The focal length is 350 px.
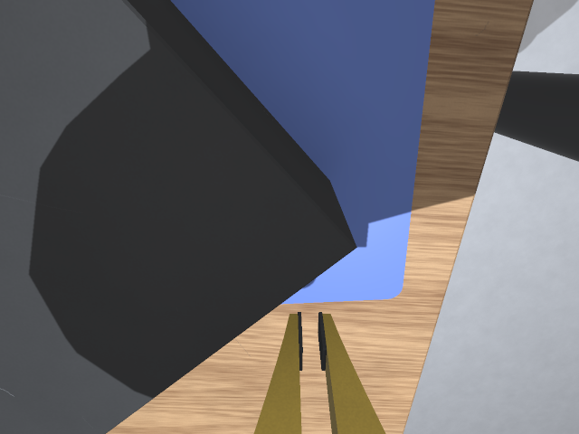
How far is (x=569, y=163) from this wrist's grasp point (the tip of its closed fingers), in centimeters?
117.4

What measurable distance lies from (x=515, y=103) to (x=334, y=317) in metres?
0.412

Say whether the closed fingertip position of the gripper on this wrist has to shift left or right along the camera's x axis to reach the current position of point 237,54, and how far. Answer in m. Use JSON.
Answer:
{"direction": "left", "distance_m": 0.030}

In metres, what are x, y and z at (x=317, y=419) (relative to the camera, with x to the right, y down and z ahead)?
(0.019, 0.139, 0.243)

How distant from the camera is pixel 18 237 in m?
0.105

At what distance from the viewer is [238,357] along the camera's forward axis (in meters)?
0.218

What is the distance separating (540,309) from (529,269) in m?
0.182

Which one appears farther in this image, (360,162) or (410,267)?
(410,267)

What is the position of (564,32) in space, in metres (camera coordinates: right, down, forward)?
(0.673, -0.452, 0.864)

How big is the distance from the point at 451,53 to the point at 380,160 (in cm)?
5.3

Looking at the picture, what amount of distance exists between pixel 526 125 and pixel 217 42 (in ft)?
1.413

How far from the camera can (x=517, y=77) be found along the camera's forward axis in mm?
478

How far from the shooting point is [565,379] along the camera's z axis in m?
1.356

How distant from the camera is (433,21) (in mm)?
145

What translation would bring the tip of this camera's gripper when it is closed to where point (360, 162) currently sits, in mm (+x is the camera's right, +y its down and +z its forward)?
(25, -71, 18)

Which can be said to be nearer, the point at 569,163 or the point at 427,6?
the point at 427,6

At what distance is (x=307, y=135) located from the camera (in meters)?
0.162

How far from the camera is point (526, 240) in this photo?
3.611 ft

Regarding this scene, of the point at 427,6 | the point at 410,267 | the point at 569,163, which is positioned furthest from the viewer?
the point at 569,163

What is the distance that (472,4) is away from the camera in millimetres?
143

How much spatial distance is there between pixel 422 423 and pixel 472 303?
1.993 ft

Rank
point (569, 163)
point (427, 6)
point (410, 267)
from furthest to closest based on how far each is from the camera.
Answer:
point (569, 163), point (410, 267), point (427, 6)

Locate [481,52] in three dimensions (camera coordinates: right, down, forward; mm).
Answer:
(82, -70, 150)

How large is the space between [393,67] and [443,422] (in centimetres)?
168.1

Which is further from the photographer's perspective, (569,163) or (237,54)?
(569,163)

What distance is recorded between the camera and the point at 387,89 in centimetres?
15.5
